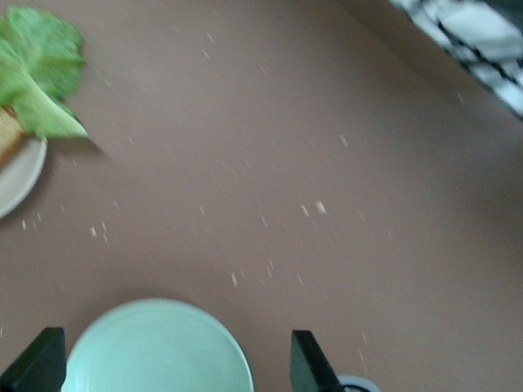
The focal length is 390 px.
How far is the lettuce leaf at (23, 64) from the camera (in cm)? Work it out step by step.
Real size ≈ 13.4 cm
Endpoints: (22, 7), (25, 129)
Size in the image = √((25 - 22)² + (129 - 7)²) = 122 px
Distance from the camera = focal length × real size / size in the image = 390 × 13.4 / 122 = 42.8 cm
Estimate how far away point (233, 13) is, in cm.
42.5
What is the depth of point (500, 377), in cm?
42.5
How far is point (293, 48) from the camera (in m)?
0.426
